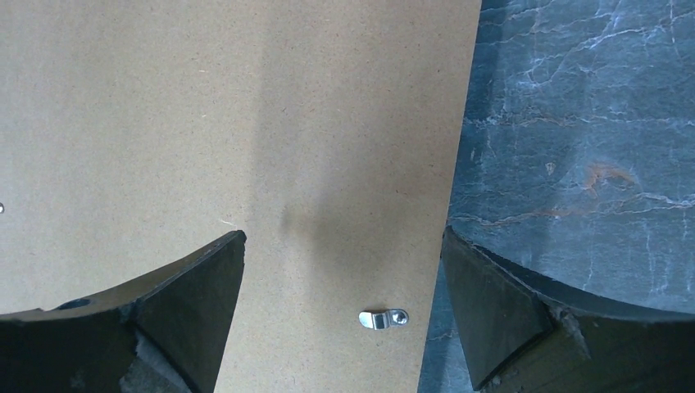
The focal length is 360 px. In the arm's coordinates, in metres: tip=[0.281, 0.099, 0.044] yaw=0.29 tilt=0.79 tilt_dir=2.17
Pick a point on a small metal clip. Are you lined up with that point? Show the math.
Small metal clip: at (377, 321)
Where the gripper would land, going straight down: (357, 225)
Gap right in the image ≈ 0.011 m
Gap up in the image ≈ -0.047 m
Image right, in the arm's axes = (cos(yaw), sin(yaw)) = (cos(0.29), sin(0.29)) = (0.958, 0.286)
Image up, in the arm's axes = (-sin(yaw), cos(yaw)) = (-0.286, 0.958)
Move = gap right · image right + gap up · image up = 0.011 · (0.958, 0.286) + (-0.047) · (-0.286, 0.958) = (0.024, -0.042) m
Goal = tip + move = (0.281, 0.099) + (0.024, -0.042) = (0.305, 0.057) m
Length of the move = √(0.024² + (-0.042)²) = 0.048 m
Lined up (within 0.02 m)? 0.048 ≥ 0.02, so no
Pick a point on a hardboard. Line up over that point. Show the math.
Hardboard: at (206, 118)
Where the gripper would land, going straight down: (357, 225)
Gap right in the image ≈ -0.081 m
Gap up in the image ≈ 0.052 m
Image right, in the arm's axes = (cos(yaw), sin(yaw)) = (cos(0.29), sin(0.29)) = (0.958, 0.286)
Image up, in the arm's axes = (-sin(yaw), cos(yaw)) = (-0.286, 0.958)
Move = gap right · image right + gap up · image up = -0.081 · (0.958, 0.286) + 0.052 · (-0.286, 0.958) = (-0.092, 0.027) m
Goal = tip + move = (0.281, 0.099) + (-0.092, 0.027) = (0.189, 0.126) m
Length of the move = √((-0.092)² + 0.027²) = 0.096 m
Lined up already (within 0.02 m)? 0.096 ≥ 0.02, so no
